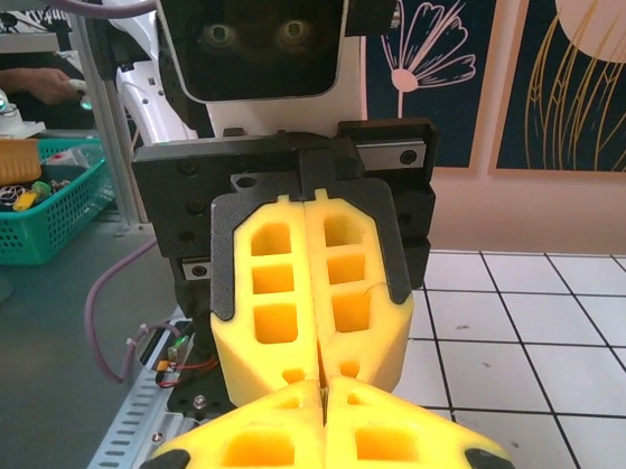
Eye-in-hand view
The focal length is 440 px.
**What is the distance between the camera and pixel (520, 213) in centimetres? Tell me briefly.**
Somewhere near 73.3 cm.

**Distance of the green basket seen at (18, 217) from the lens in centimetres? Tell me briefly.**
Around 60.0 cm.

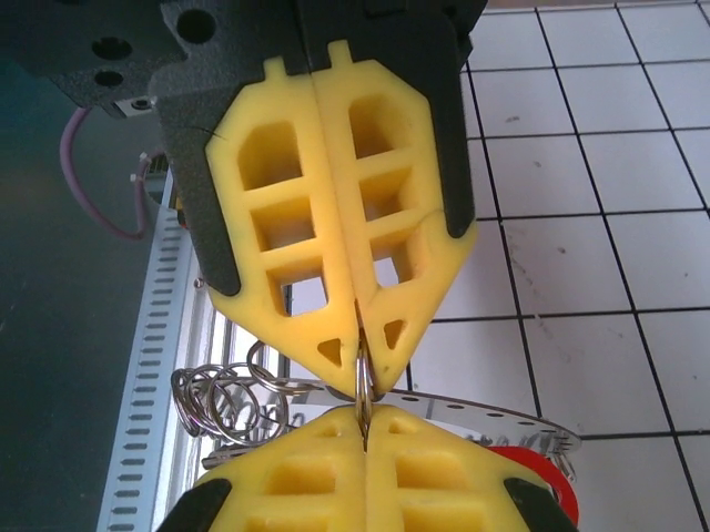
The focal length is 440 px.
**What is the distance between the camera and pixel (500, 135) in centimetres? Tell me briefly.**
Somewhere near 46.2 cm.

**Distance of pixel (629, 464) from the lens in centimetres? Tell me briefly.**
Around 32.5 cm.

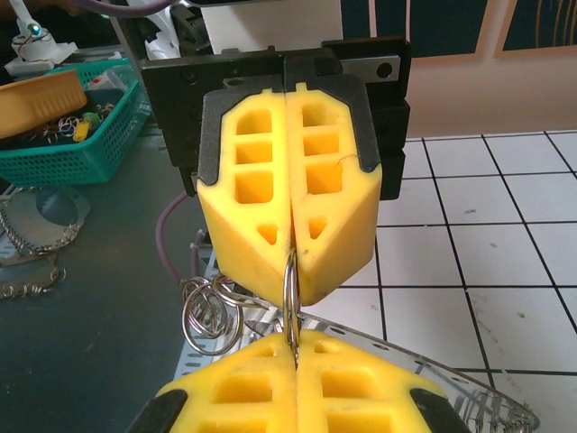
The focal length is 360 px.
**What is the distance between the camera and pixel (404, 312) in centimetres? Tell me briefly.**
Somewhere near 41.5 cm.

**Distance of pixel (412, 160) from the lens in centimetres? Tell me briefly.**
Around 59.5 cm.

